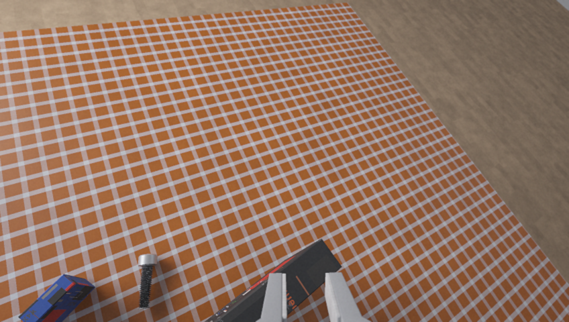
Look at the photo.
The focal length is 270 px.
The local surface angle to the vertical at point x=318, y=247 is 89 deg.
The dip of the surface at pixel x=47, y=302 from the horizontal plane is 0 deg.
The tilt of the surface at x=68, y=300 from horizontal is 90 deg.
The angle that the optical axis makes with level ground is 59 deg.
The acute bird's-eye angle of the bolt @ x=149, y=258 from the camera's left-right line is 83 deg.
